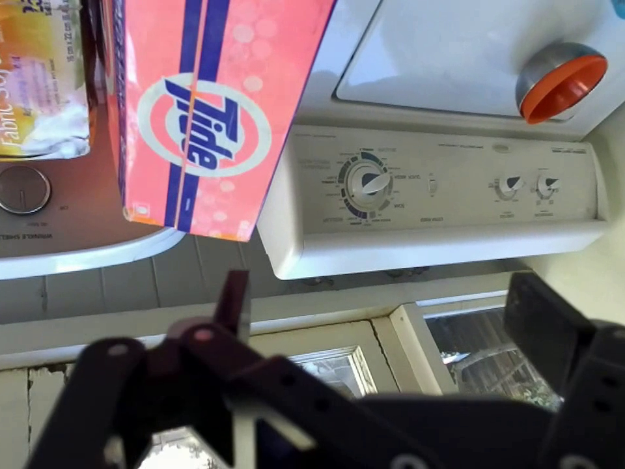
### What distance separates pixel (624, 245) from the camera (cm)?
95.4 cm

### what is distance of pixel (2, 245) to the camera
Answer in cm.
45.2 cm

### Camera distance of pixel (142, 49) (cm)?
25.5 cm

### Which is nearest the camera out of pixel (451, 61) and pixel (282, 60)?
Pixel (282, 60)

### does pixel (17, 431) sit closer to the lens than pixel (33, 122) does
No

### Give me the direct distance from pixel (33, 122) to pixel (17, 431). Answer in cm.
43.6 cm

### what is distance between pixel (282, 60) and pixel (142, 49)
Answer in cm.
7.6 cm

